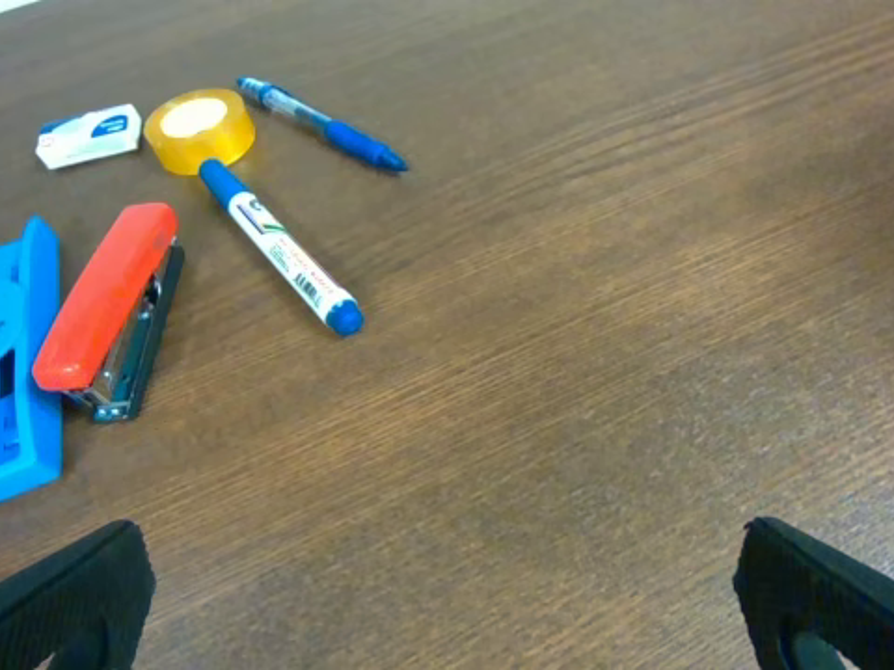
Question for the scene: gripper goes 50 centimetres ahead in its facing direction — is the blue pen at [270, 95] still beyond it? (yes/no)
no
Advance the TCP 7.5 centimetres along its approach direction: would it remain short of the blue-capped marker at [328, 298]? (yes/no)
yes
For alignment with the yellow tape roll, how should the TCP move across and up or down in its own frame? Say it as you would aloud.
left: thirteen centimetres, then up: three centimetres
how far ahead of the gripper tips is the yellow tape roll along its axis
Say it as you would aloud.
twenty-six centimetres
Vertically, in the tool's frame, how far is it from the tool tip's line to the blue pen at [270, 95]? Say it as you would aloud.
up: four centimetres
